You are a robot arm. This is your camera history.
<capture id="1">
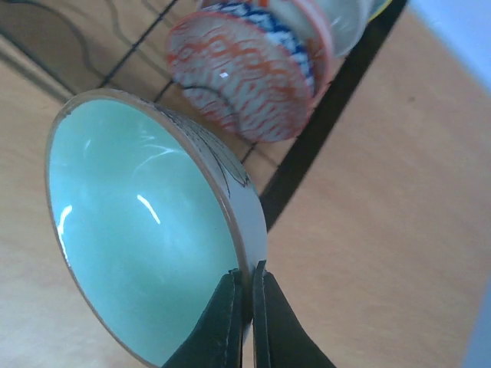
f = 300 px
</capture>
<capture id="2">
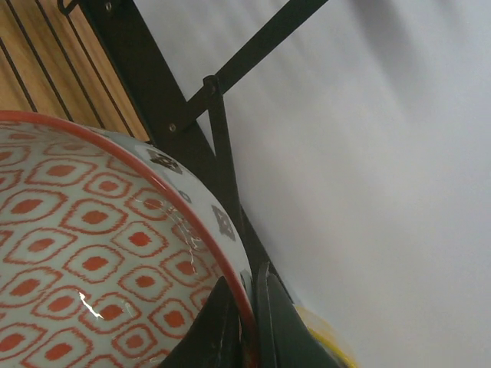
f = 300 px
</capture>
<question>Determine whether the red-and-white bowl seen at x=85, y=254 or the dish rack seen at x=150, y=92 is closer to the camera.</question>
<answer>The red-and-white bowl</answer>
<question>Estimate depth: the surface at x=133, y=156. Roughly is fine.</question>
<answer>0.08 m</answer>
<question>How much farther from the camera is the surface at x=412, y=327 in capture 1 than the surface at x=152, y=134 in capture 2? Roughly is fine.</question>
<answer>0.17 m</answer>
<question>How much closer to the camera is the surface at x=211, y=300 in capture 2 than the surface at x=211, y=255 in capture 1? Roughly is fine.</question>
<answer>0.07 m</answer>
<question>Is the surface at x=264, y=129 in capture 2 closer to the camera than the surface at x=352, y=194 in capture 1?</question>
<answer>Yes</answer>
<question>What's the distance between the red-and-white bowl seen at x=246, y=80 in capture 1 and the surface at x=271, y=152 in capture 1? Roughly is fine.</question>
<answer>0.11 m</answer>
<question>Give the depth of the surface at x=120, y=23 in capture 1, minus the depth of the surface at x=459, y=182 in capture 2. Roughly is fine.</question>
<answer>0.06 m</answer>
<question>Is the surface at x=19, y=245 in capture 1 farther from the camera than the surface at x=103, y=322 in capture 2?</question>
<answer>Yes</answer>
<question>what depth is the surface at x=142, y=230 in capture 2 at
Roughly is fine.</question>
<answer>0.12 m</answer>
